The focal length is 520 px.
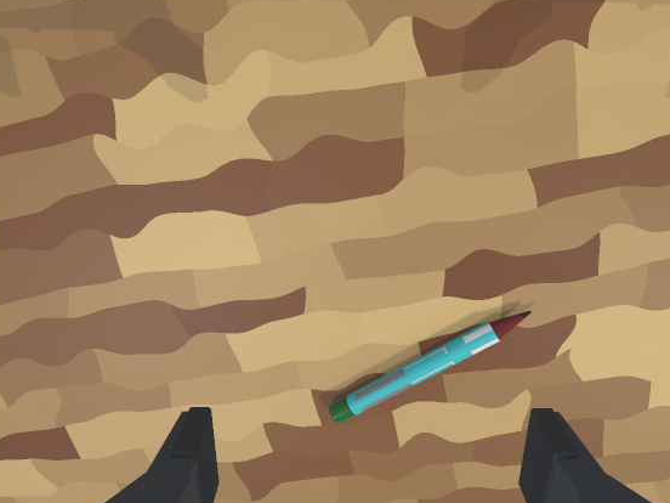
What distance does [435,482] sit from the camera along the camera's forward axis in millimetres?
329

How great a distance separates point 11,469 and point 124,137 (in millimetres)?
240

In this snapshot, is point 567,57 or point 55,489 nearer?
point 567,57

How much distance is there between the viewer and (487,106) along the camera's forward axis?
25.2 centimetres

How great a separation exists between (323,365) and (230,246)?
0.088 m

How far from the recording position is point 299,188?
0.887 feet

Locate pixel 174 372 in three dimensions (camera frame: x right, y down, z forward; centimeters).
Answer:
(-9.6, 7.2, 31.1)

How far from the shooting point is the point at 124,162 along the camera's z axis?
270mm

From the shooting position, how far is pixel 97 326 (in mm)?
304

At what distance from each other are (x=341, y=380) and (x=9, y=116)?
8.93 inches

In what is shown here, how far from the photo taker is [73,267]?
29.2cm

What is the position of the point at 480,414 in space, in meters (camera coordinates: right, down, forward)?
(0.087, 0.098, 0.311)

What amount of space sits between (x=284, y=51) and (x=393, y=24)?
0.173 feet

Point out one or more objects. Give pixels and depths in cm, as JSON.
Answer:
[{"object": "marker", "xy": [424, 367], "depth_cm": 28.9}]

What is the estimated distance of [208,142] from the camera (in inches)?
10.43

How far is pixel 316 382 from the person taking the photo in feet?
1.013

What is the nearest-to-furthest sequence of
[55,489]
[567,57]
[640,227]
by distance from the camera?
[567,57] < [640,227] < [55,489]

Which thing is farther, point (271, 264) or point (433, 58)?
point (271, 264)
